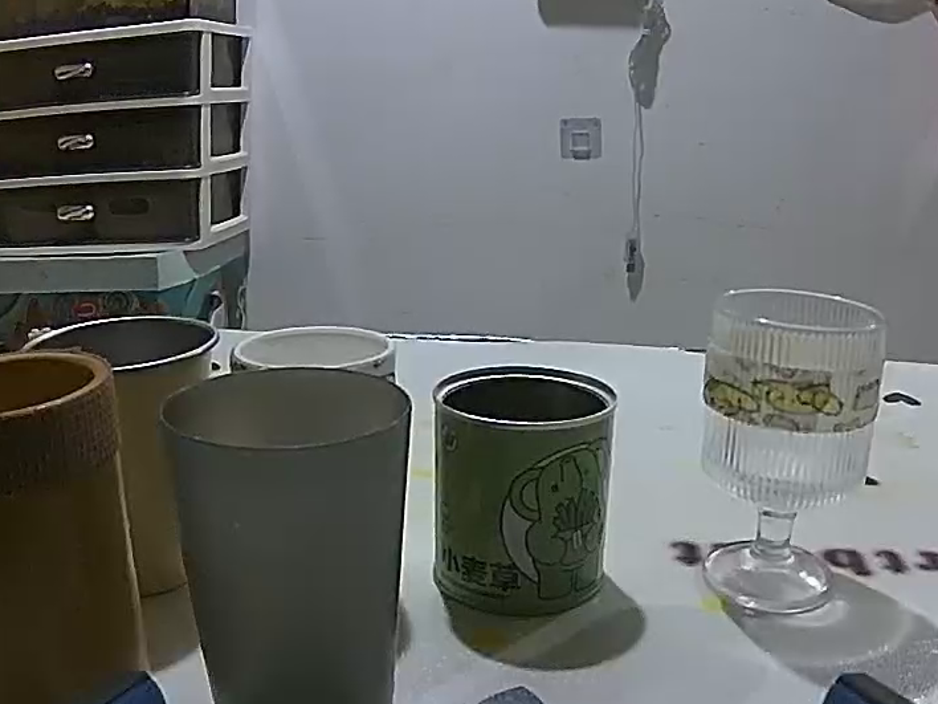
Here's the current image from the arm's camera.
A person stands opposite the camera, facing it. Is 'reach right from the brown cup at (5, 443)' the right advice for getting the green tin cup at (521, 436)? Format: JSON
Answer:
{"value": "no"}
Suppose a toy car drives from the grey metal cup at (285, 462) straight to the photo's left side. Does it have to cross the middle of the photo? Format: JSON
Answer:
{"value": "no"}
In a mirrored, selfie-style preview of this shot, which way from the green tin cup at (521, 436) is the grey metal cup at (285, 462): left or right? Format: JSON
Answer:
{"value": "right"}
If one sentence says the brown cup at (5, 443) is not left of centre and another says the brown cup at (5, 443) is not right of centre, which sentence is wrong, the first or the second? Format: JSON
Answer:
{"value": "the first"}
